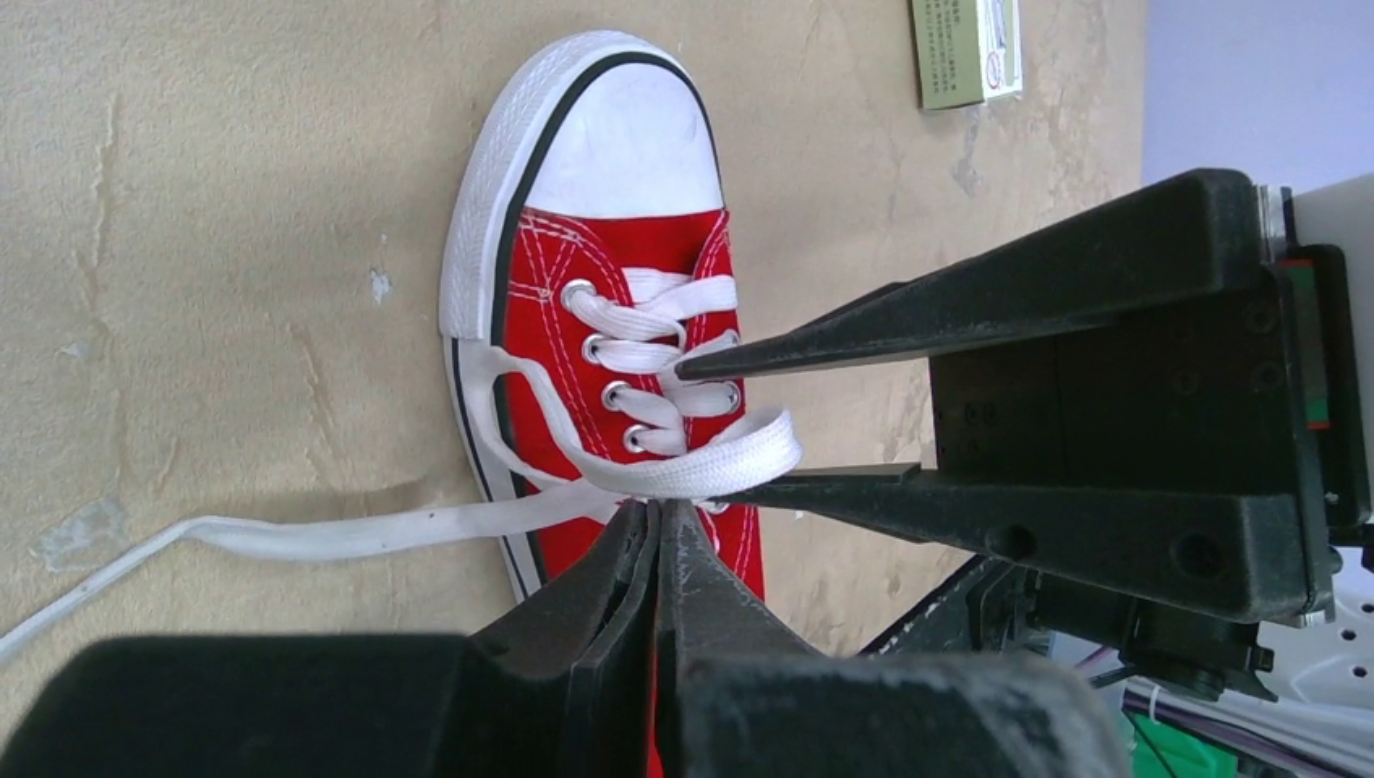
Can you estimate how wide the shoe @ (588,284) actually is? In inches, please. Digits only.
3
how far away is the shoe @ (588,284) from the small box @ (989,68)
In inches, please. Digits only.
10
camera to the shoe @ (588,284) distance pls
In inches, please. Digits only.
7
